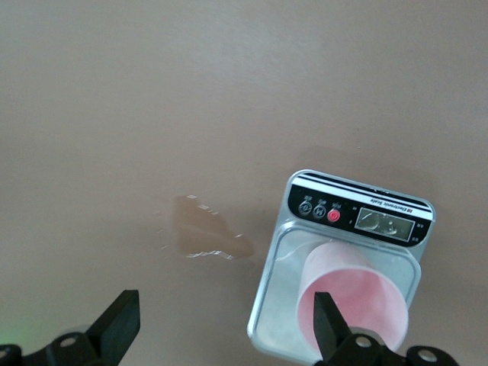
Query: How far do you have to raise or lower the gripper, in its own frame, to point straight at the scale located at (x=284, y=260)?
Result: down 1.0 inches
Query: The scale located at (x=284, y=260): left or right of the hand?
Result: right
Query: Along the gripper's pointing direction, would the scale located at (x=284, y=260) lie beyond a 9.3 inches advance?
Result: nope
